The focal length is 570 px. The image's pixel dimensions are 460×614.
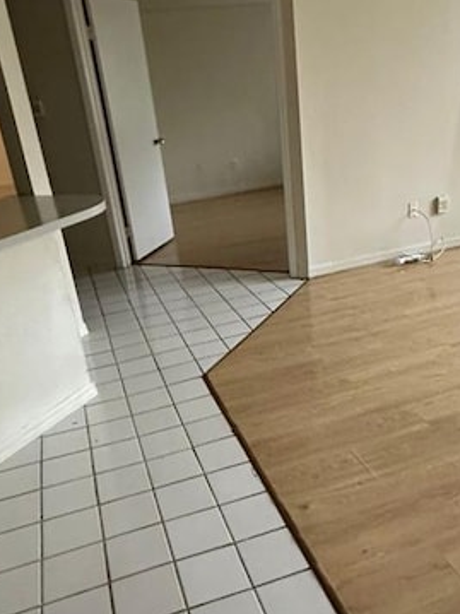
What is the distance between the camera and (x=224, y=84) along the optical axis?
7.23 meters

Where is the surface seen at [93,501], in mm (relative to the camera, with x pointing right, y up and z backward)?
(-465, -683, -1974)

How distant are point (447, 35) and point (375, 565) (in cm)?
350

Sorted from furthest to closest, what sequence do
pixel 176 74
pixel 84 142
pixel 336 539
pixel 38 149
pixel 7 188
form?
pixel 7 188 > pixel 176 74 > pixel 84 142 > pixel 38 149 > pixel 336 539

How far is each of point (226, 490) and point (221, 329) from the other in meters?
1.46

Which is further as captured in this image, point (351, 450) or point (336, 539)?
point (351, 450)

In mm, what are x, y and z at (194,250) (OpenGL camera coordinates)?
(-287, 459, -5014)

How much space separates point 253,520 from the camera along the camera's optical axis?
1.79m

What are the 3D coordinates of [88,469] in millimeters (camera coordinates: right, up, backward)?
(-526, -623, -2165)

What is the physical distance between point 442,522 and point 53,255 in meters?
1.88

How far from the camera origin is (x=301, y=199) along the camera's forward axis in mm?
3803

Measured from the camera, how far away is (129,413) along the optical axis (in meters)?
2.53

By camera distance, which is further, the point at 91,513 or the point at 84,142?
the point at 84,142

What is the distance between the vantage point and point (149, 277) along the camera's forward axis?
4.40 meters

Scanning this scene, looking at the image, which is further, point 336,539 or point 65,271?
point 65,271

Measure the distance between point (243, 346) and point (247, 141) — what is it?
4948 millimetres

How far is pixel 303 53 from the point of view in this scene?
140 inches

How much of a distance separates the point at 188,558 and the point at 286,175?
9.04 ft

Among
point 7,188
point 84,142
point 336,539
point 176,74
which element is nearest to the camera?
point 336,539

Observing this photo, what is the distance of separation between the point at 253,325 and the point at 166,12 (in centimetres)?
503

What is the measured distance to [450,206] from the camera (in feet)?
13.6

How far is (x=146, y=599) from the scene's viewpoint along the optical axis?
1543mm

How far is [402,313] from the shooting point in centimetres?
322
